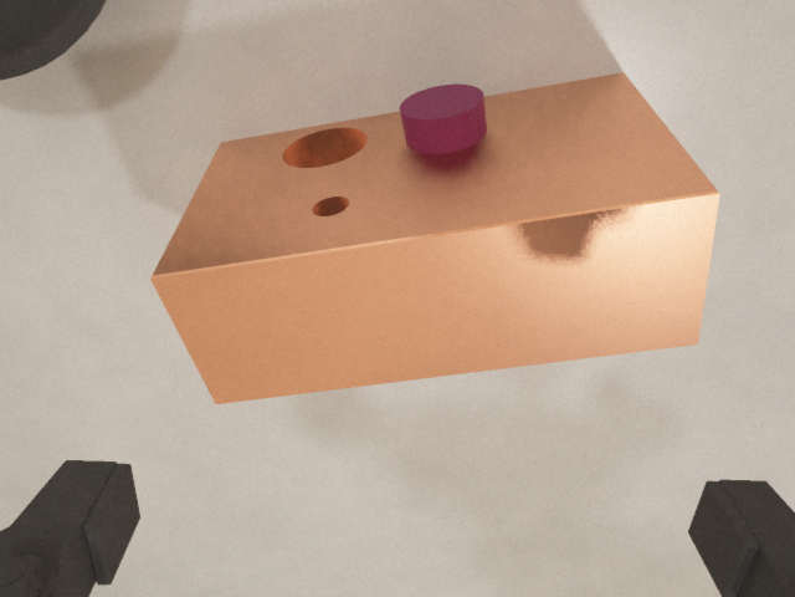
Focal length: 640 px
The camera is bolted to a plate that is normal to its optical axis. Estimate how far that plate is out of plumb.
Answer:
52°
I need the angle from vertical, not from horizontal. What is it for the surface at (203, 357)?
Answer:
90°
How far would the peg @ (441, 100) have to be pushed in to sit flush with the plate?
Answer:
1 cm
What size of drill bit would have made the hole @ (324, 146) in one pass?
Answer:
3 cm
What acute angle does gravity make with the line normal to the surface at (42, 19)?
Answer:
52°
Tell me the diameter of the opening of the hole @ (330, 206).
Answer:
1 cm
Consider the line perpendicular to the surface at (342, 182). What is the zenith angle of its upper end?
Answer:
90°
